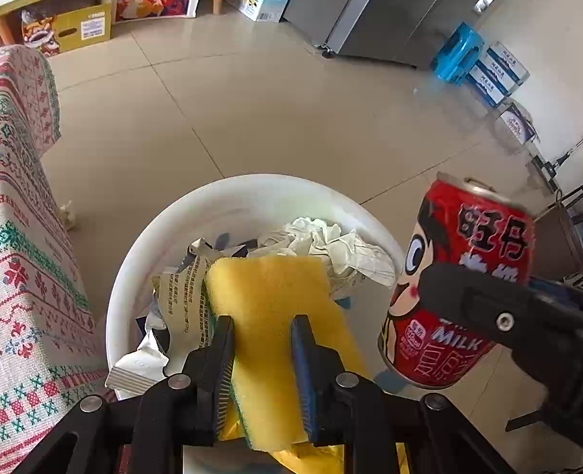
Operator: Could you estimate how far the point at 246,422 is from the camera?
[A] 53 millimetres [B] 99 millimetres
Robot: [B] 99 millimetres
Operator: The point at 268,77 is how far from the camera?
[A] 774 millimetres [B] 409 millimetres [C] 216 millimetres [D] 114 millimetres
Robot: [A] 774 millimetres
Operator: How much larger is the depth of the point at 272,1 than that of the point at 412,301?
[A] 1529 millimetres [B] 827 millimetres
Robot: [B] 827 millimetres
Operator: I want to know how far the point at 14,265 is from the camera.
[A] 96 millimetres [B] 49 millimetres [C] 13 millimetres [D] 25 millimetres
Robot: [A] 96 millimetres
Operator: How far away from the viewer does the point at 423,56 sit?
[A] 1294 millimetres [B] 2284 millimetres
Robot: [A] 1294 millimetres
